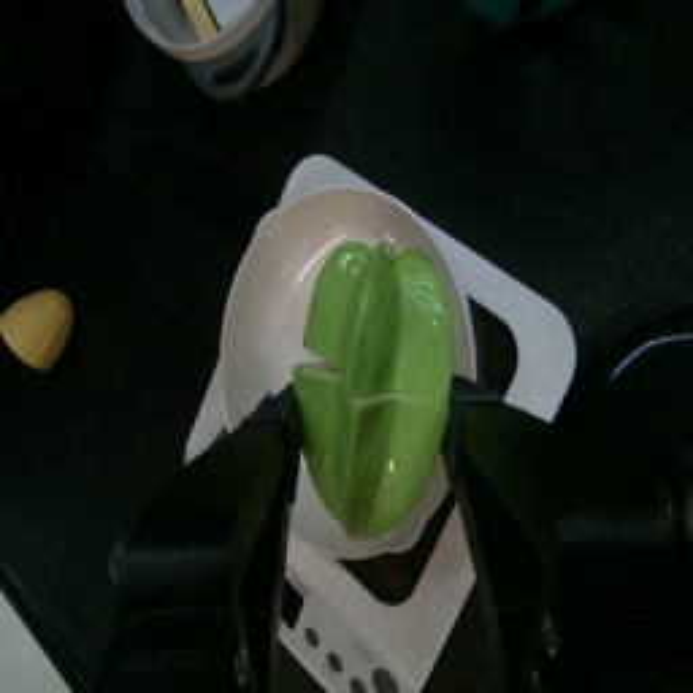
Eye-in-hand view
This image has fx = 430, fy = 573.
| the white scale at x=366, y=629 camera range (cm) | 20.4 |
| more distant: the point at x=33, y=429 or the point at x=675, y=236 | point at x=33, y=429 |
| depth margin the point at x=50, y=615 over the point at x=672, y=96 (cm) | 12.0 |
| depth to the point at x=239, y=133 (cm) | 26.4 |
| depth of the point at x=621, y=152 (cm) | 19.1 |
